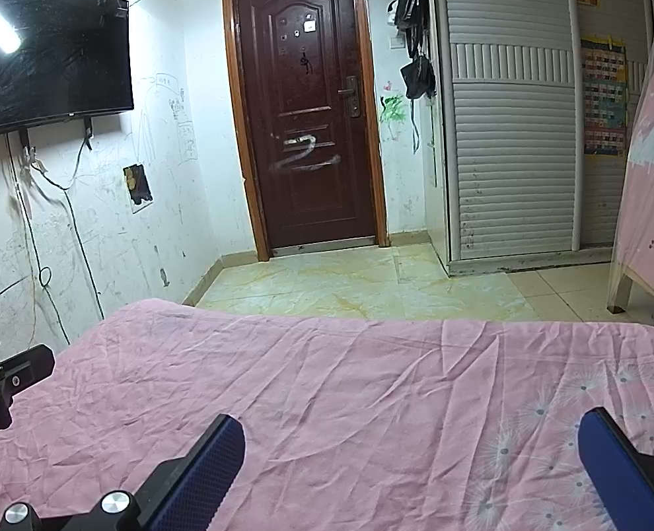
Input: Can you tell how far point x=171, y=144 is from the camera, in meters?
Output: Somewhere near 2.199 m.
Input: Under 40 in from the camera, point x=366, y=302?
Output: No.
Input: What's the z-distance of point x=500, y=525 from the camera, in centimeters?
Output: The camera is 14.4 cm from point x=500, y=525.
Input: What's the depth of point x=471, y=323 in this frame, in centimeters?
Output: Close to 30.3 cm.
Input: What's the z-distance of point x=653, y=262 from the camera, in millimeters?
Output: 1195 mm from the camera.
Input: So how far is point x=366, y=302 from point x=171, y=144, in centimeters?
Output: ~145.1 cm
